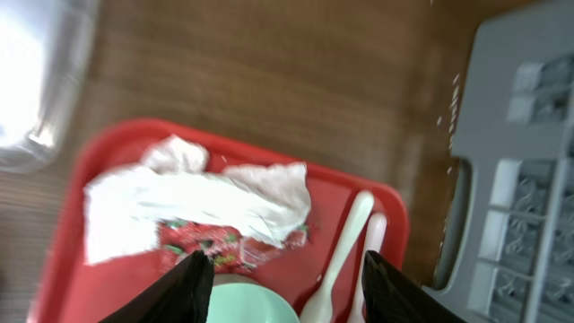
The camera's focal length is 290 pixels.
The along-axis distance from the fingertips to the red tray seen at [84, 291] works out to 8.2 cm.
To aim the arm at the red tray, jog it 15.4 cm to the left and 11.2 cm down.
